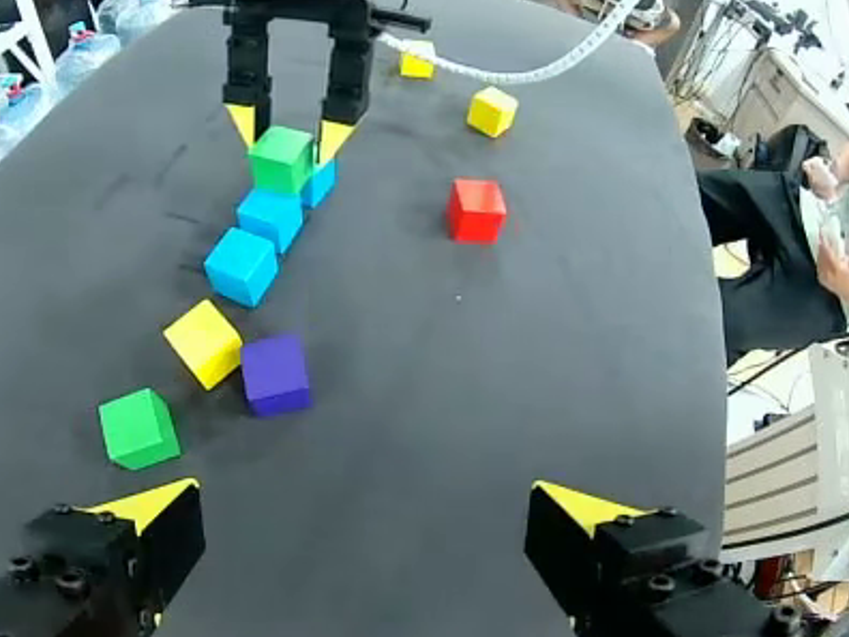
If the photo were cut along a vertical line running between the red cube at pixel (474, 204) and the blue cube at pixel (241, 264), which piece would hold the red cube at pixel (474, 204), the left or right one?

Right.

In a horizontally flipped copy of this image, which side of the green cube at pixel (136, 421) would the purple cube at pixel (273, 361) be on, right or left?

Left.

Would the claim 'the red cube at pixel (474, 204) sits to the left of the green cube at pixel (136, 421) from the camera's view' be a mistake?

Yes.

